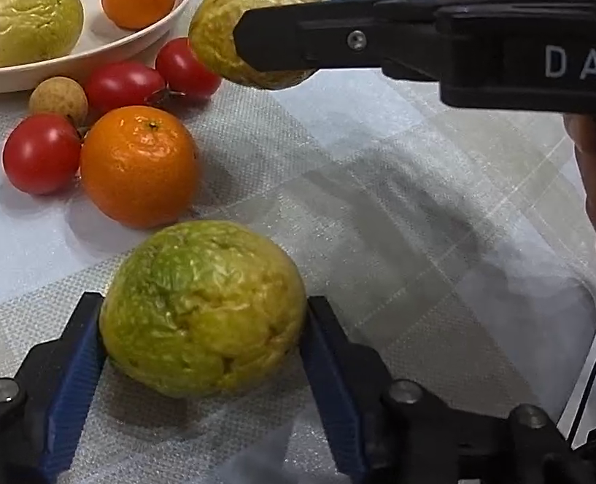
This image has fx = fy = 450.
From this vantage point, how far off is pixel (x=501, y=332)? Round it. 0.20 metres
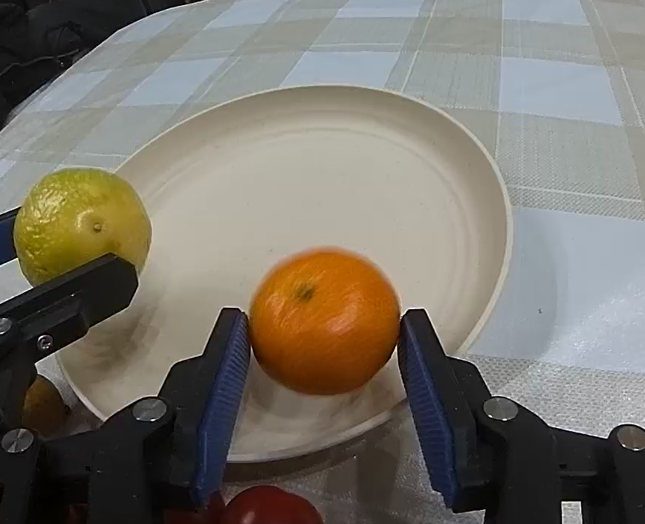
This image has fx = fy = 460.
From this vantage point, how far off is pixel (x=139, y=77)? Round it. 0.38 metres
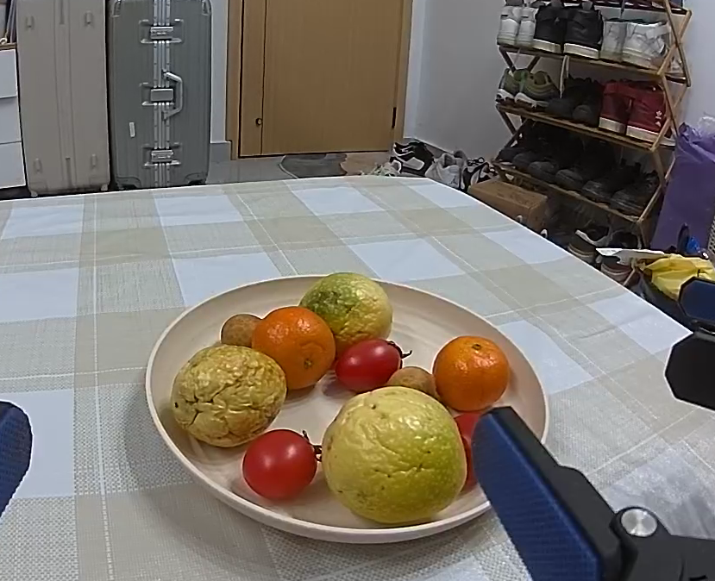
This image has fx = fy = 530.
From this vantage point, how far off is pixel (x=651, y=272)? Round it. 1.03 metres
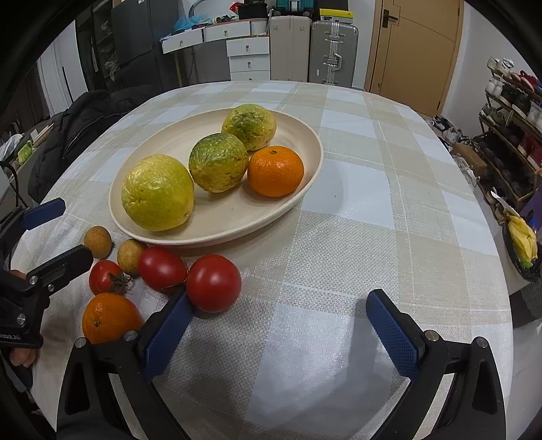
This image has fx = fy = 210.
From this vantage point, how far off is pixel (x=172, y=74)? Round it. 1.88 metres
